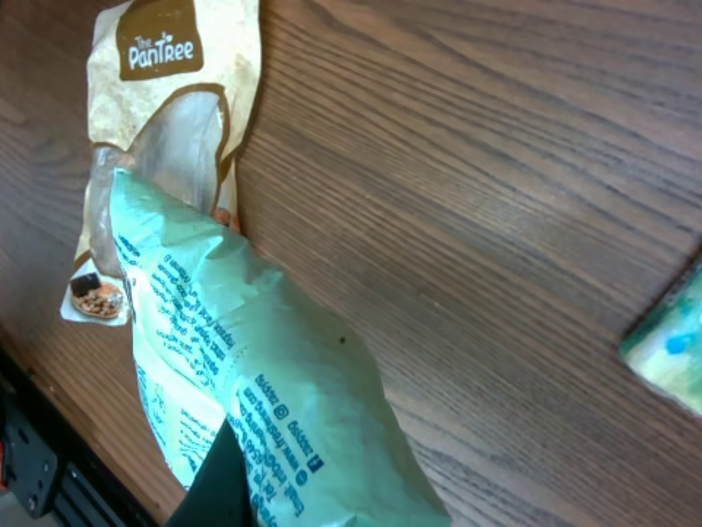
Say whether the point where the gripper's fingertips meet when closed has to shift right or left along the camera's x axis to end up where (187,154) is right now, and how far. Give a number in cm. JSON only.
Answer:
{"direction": "left", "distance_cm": 8.8}

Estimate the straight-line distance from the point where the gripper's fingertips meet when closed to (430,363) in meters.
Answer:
0.16

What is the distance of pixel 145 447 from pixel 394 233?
7.17 inches

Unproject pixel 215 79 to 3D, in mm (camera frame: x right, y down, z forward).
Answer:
(-81, -110, 277)

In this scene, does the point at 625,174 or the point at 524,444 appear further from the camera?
the point at 524,444

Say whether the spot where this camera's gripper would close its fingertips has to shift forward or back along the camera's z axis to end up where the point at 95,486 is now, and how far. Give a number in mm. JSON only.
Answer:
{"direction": "back", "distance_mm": 32}

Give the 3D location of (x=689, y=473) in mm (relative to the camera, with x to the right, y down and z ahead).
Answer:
(134, 84, 201)

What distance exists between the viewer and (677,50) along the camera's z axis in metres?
0.20

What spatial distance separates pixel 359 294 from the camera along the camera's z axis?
257mm

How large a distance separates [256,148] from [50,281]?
0.763 feet

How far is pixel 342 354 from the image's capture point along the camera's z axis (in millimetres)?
90

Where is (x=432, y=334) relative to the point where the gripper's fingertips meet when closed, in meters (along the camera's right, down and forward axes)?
(0.049, 0.001, 0.147)

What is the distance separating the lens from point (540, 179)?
218mm

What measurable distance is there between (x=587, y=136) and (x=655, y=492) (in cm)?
15.0

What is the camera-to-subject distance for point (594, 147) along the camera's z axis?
20.9 cm

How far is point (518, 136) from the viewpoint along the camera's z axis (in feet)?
0.72

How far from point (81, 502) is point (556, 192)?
0.21 meters

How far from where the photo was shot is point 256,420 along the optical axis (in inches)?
3.08

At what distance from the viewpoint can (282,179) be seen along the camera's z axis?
0.27 m

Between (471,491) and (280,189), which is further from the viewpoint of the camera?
(280,189)

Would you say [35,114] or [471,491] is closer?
[471,491]

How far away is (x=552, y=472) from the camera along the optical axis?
22.2 centimetres

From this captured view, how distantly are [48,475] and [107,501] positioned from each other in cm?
36.7

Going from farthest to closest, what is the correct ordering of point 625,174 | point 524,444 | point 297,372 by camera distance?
1. point 524,444
2. point 625,174
3. point 297,372

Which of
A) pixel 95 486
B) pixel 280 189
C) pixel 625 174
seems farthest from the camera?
pixel 280 189

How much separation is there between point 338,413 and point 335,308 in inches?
7.22

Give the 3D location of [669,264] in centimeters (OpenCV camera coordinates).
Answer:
(12.6, 0.0, 20.1)
